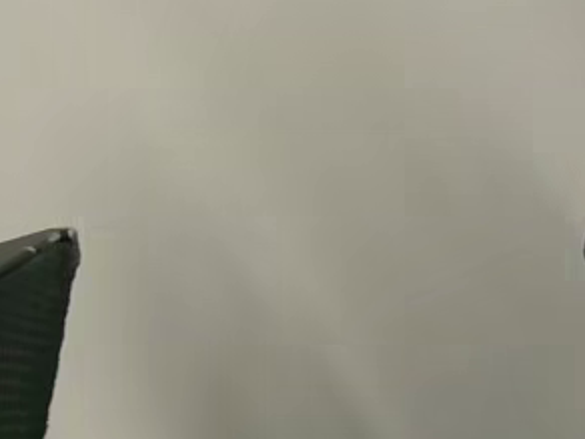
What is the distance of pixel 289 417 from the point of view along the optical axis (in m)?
0.16

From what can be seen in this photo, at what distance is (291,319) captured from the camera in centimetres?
16.4

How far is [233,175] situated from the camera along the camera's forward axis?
0.17 meters

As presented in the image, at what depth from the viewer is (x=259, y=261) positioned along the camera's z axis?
0.17 m

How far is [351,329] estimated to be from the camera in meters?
0.16

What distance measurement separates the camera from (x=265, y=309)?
0.16 m

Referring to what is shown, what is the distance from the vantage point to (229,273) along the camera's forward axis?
0.544ft
